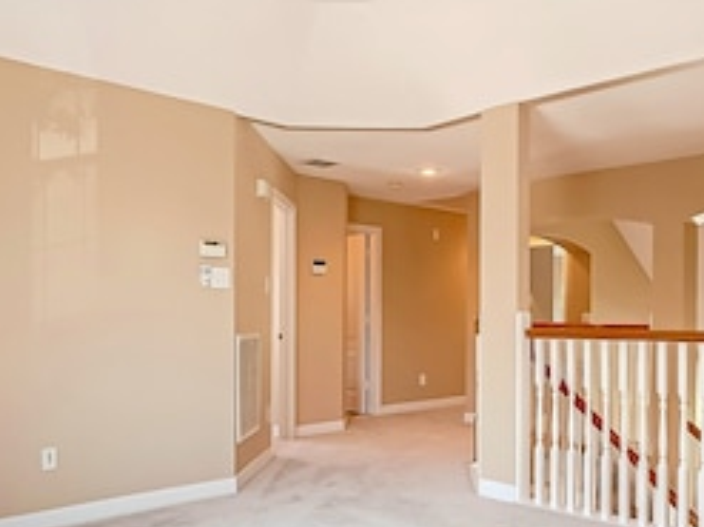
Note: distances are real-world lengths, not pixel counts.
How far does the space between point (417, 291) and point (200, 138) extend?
423cm

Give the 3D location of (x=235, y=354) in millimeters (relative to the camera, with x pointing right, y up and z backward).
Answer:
(-697, -603, -4610)

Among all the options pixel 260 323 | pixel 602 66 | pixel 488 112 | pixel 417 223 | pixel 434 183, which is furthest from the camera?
pixel 417 223

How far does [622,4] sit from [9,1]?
2.84 meters

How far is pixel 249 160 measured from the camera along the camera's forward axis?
503 centimetres

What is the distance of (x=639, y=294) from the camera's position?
7.37m

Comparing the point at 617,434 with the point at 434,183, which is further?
the point at 434,183

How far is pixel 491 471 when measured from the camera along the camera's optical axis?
4.16 metres

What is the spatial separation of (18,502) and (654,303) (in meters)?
4.94

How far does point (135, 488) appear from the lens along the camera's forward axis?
4.10 metres

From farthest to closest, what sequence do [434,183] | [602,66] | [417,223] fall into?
[417,223] → [434,183] → [602,66]

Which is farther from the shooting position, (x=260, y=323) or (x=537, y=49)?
(x=260, y=323)

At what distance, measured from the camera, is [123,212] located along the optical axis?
4.16 metres

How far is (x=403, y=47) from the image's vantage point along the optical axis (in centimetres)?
416

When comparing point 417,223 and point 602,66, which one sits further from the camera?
point 417,223

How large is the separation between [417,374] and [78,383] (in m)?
4.85

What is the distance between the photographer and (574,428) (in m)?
3.78

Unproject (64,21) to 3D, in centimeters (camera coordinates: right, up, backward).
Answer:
(-134, 115, -375)

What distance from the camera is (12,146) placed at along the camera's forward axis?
381 centimetres

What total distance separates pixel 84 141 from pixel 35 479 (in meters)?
1.78

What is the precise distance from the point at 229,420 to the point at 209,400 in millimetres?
182

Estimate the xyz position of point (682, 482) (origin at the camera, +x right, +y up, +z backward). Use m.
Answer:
(1.67, -1.11, -3.25)

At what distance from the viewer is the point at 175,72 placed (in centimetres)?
421
